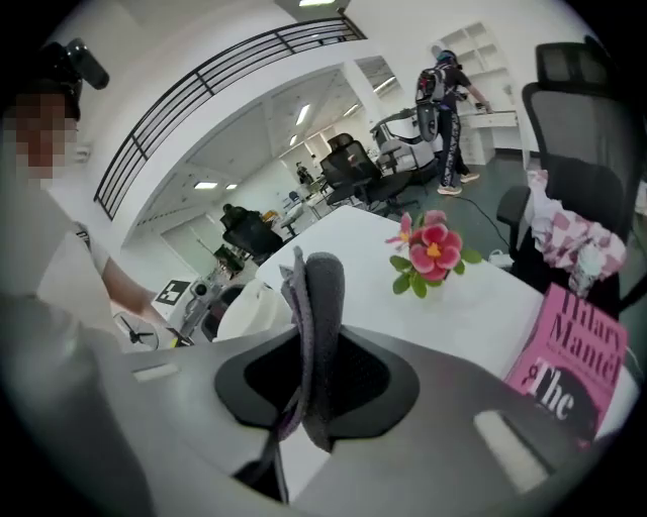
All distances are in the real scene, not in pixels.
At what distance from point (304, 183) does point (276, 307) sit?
5284 millimetres

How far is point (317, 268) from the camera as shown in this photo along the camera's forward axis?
0.091 m

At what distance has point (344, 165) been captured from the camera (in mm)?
1561

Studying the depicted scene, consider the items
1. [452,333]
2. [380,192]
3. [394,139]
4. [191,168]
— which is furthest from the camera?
[191,168]

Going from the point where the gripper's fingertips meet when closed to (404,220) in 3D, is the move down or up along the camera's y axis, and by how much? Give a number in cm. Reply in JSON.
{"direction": "up", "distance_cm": 9.4}

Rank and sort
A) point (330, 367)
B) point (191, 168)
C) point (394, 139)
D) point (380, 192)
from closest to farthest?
point (330, 367) < point (380, 192) < point (394, 139) < point (191, 168)

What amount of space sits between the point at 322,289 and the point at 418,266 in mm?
130

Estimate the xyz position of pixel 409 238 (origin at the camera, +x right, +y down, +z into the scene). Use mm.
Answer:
(107, -15, 170)

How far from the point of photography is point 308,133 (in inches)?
174.69

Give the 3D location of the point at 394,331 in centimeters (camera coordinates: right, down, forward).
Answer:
(11.9, 13.1, 21.8)

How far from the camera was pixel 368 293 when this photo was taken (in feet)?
1.006

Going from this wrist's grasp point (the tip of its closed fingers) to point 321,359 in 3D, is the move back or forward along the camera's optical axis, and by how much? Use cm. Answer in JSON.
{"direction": "back", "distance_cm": 2.7}

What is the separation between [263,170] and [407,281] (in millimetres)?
5663

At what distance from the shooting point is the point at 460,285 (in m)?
0.202

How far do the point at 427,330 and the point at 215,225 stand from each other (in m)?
6.161

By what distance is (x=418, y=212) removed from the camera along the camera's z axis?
1524 mm

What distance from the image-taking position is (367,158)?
159.1cm

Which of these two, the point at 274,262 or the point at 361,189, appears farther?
the point at 361,189

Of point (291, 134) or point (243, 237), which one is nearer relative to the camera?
point (243, 237)

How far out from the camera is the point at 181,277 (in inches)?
108.45

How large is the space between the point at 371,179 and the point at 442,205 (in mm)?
906

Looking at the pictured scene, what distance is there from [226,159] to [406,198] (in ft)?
14.108

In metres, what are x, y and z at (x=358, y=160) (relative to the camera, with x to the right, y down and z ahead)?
(0.423, -1.051, 1.577)

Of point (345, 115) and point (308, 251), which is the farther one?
point (345, 115)

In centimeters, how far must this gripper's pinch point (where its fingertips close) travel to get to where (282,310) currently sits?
5.6

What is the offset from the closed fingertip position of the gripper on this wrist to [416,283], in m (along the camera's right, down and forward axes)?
(0.132, -0.011, 0.075)

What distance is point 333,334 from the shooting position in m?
0.082
